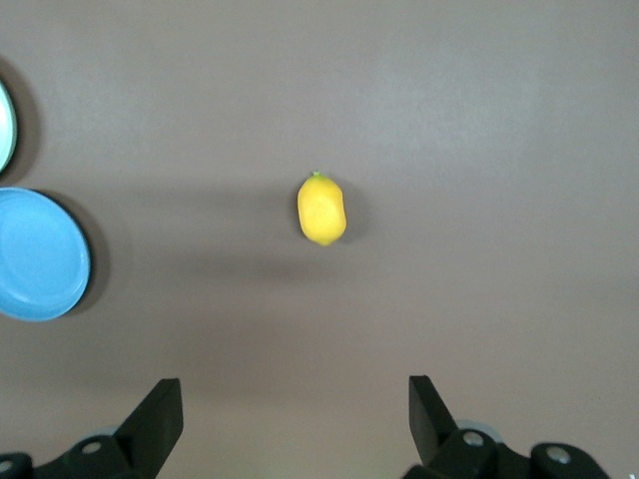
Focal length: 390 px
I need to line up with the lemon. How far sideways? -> 1.2 cm right.
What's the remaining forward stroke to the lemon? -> 30.3 cm.
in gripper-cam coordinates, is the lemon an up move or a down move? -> Up.
